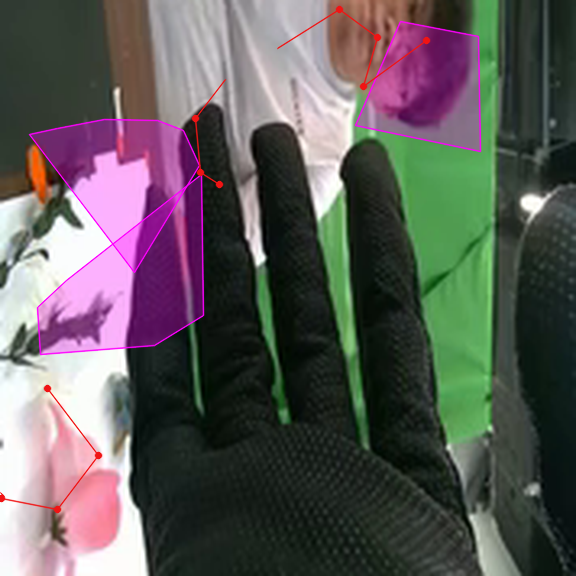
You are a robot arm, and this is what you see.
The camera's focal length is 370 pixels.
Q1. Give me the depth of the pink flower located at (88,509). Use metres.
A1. 0.198 meters

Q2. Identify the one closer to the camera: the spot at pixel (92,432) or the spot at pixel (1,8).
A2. The spot at pixel (1,8)

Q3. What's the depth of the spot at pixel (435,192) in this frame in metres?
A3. 1.341 meters

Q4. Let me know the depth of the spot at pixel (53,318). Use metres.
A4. 0.221 meters

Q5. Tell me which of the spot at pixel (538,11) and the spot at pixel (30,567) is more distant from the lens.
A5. The spot at pixel (538,11)

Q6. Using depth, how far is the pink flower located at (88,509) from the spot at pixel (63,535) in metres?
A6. 0.019 meters

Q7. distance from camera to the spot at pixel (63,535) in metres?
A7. 0.201 meters

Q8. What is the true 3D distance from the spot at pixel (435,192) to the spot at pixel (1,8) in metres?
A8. 1.350 meters

